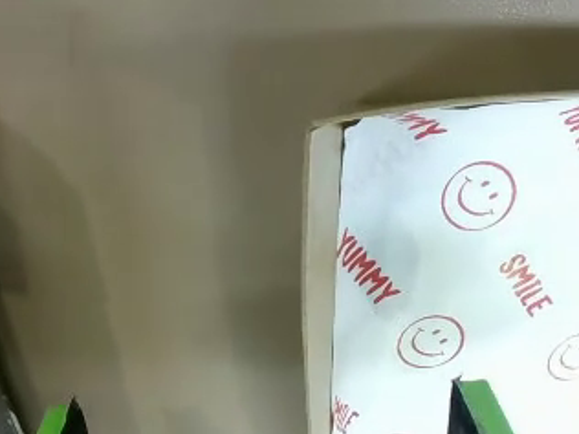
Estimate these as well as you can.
Compare pixel x=339, y=185 with pixel x=534, y=328: which one is closer to the camera? Answer: It looks like pixel x=339, y=185 is nearer.
Compare pixel x=65, y=396 with pixel x=81, y=162: which one is closer to the camera? Answer: It looks like pixel x=81, y=162 is nearer.
How far does pixel x=163, y=271 lie from the point of view of this shot? Answer: I'd estimate 6.4 inches.
